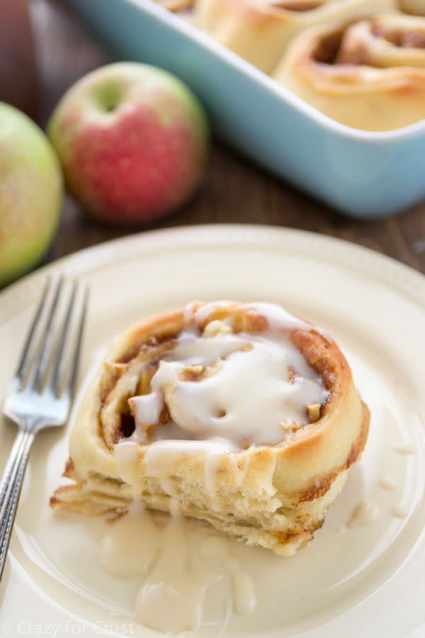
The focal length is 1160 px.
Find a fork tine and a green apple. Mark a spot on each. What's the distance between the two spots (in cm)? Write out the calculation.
Fork tine: at (46, 341), depth ≈ 40.7 cm
Green apple: at (129, 142), depth ≈ 46.5 cm
Offset in the image plane ≈ 8.3 cm
Depth offset = 46.5 - 40.7 = 5.8 cm
Straight-line distance = √(offset in the image plane² + depth offset²) = √(8.3² + 5.8²) = 10.1 cm
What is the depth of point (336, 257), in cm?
43.3
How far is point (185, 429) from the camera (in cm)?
34.7
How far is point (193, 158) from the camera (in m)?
0.482
